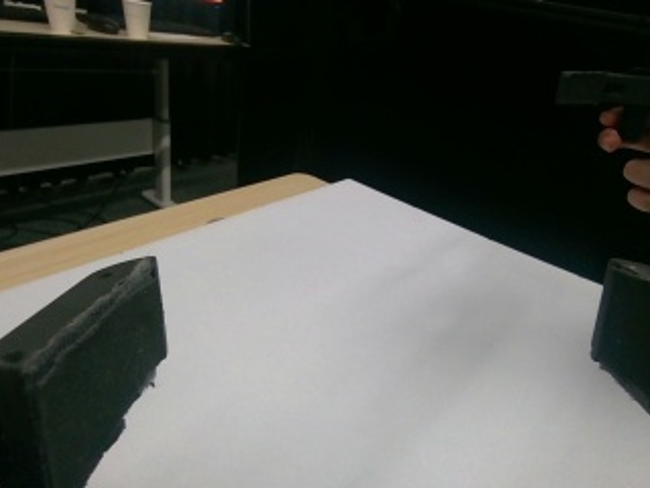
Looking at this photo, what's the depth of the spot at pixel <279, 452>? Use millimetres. 287 millimetres
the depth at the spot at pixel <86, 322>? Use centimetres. 6.5 centimetres
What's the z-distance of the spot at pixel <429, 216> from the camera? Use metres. 0.653 metres
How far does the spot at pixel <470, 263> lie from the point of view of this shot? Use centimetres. 54.7 centimetres
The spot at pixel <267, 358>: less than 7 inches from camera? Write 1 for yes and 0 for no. 0
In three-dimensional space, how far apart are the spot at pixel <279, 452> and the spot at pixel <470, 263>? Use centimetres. 35.3 centimetres
